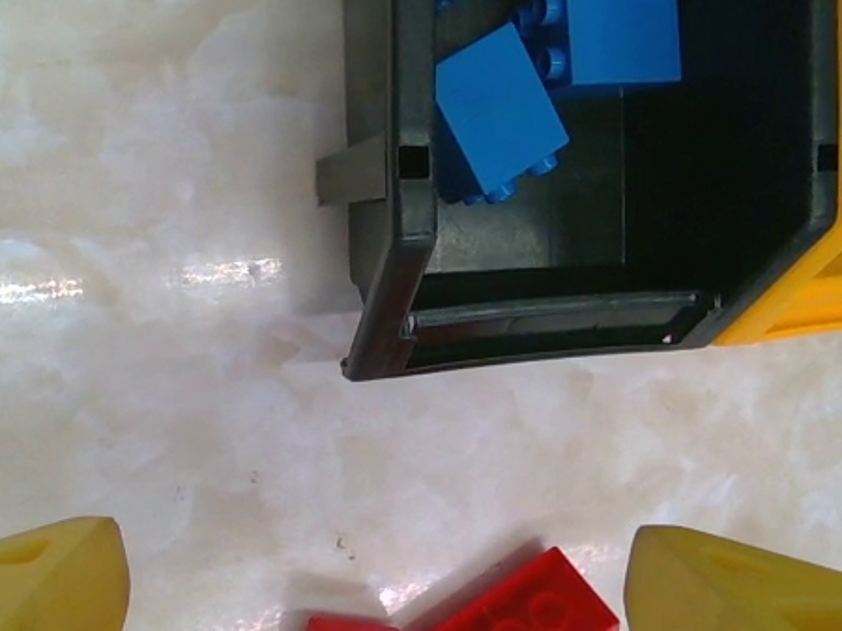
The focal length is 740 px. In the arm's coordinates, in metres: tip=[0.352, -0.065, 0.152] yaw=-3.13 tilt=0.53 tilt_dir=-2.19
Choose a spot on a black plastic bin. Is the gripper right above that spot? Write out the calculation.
Black plastic bin: at (689, 191)
Going straight down, the gripper lands at: (231, 387)
Offset right in the picture ≈ 0.136 m
Offset up in the picture ≈ 0.060 m
Picture right, in the arm's axes = (cos(yaw), sin(yaw)) = (cos(-3.13), sin(-3.13)) = (-1.000, -0.012)
Picture up, in the arm's axes = (-sin(yaw), cos(yaw)) = (0.012, -1.000)
Move = offset right · picture right + offset up · picture up = 0.136 · (-1.000, -0.012) + 0.060 · (0.012, -1.000) = (-0.135, -0.062) m
Target = tip + move = (0.352, -0.065) + (-0.135, -0.062) = (0.217, -0.127) m
Distance to move = √((-0.135)² + (-0.062)²) = 0.149 m
Lined up (within 0.02 m)? 0.149 ≥ 0.02, so no
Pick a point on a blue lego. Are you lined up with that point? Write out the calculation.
Blue lego: at (601, 32)
Going straight down, the gripper lands at: (231, 387)
Offset right in the picture ≈ 0.102 m
Offset up in the picture ≈ 0.105 m
Picture right, in the arm's axes = (cos(yaw), sin(yaw)) = (cos(-3.13), sin(-3.13)) = (-1.000, -0.012)
Picture up, in the arm's axes = (-sin(yaw), cos(yaw)) = (0.012, -1.000)
Move = offset right · picture right + offset up · picture up = 0.102 · (-1.000, -0.012) + 0.105 · (0.012, -1.000) = (-0.101, -0.106) m
Target = tip + move = (0.352, -0.065) + (-0.101, -0.106) = (0.251, -0.171) m
Distance to move = √((-0.101)² + (-0.106)²) = 0.146 m
Lined up (within 0.02 m)? 0.146 ≥ 0.02, so no
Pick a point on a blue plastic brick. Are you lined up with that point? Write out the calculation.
Blue plastic brick: at (502, 133)
Going straight down, the gripper lands at: (231, 387)
Offset right in the picture ≈ 0.071 m
Offset up in the picture ≈ 0.074 m
Picture right, in the arm's axes = (cos(yaw), sin(yaw)) = (cos(-3.13), sin(-3.13)) = (-1.000, -0.012)
Picture up, in the arm's axes = (-sin(yaw), cos(yaw)) = (0.012, -1.000)
Move = offset right · picture right + offset up · picture up = 0.071 · (-1.000, -0.012) + 0.074 · (0.012, -1.000) = (-0.070, -0.075) m
Target = tip + move = (0.352, -0.065) + (-0.070, -0.075) = (0.282, -0.140) m
Distance to move = √((-0.070)² + (-0.075)²) = 0.103 m
Lined up (within 0.02 m)? 0.103 ≥ 0.02, so no
